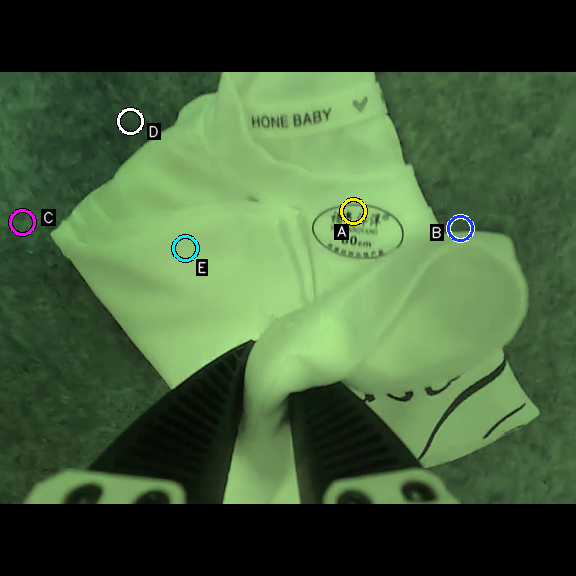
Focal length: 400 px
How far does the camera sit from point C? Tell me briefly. About 16.6 cm from the camera.
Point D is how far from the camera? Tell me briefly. 15.3 cm.
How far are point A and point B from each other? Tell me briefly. About 5.9 cm.
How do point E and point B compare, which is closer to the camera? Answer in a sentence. That's point E.
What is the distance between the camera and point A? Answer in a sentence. Its depth is about 13.9 cm.
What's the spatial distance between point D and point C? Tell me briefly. Roughly 6.3 cm.
